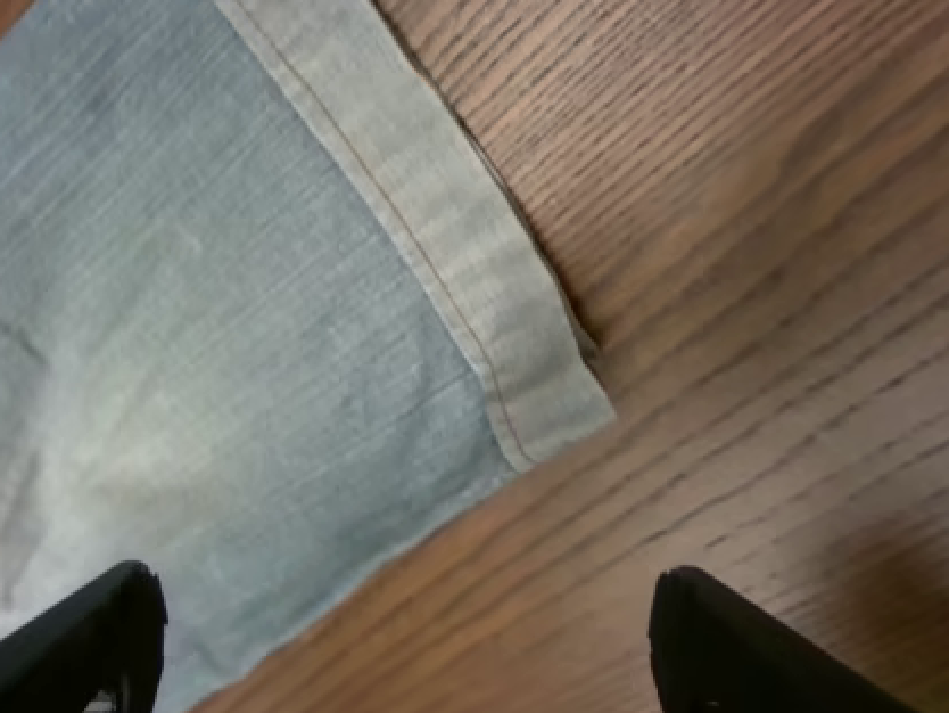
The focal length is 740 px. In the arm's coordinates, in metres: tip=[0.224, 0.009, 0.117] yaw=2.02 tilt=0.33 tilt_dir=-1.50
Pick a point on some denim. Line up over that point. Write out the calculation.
Denim: at (162, 329)
Going straight down, the gripper lands at: (536, 340)
Offset right in the picture ≈ -0.129 m
Offset up in the picture ≈ -0.014 m
Picture right, in the arm's axes = (cos(yaw), sin(yaw)) = (cos(2.02), sin(2.02)) = (-0.434, 0.901)
Picture up, in the arm's axes = (-sin(yaw), cos(yaw)) = (-0.901, -0.434)
Move = offset right × picture right + offset up × picture up = -0.129 × (-0.434, 0.901) + (-0.014) × (-0.901, -0.434) = (0.069, -0.110) m
New position = tip + move = (0.224, 0.009) + (0.069, -0.110) = (0.293, -0.101) m
Distance to move = √(0.069² + (-0.110)²) = 0.130 m
Lined up already (within 0.02 m)? 0.130 ≥ 0.02, so no
